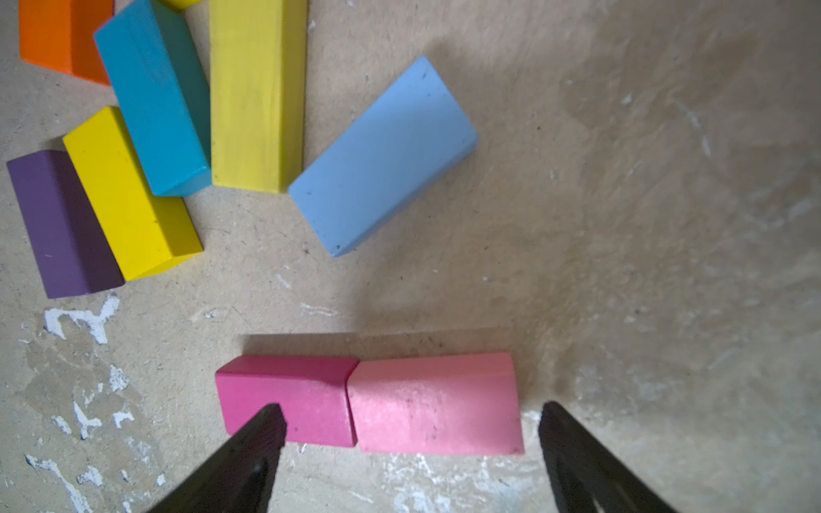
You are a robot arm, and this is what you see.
How far does the arm still need to advance before the fingertips are even with the short yellow block at (x=128, y=195) (inches)? Number only.
Answer:
2.0
quick check: the short yellow block at (x=128, y=195) left or right of the tool tip
Answer:
left
Report the horizontal and vertical correction that brings the gripper in line with the teal block at (x=153, y=98). (Unit: inches)
Answer:
left by 3.8, then up by 3.5
Tell me the horizontal and vertical moves to align the end effector with the long yellow block at (x=257, y=93). (Unit: inches)
Answer:
left by 2.1, then up by 3.5
What's the distance to the long yellow block at (x=257, y=93) from the camera position (inches)? Number only.
Answer:
3.9
Estimate the distance between the fingertips and the pink block at (x=437, y=402). (Unit: inches) Number only.
Answer:
0.4
relative position of the tilted light blue block at (x=382, y=155) wrt fingertips in gripper coords
(Unit: inches)
Answer:
left by 0.4, then up by 2.9, then forward by 1.3
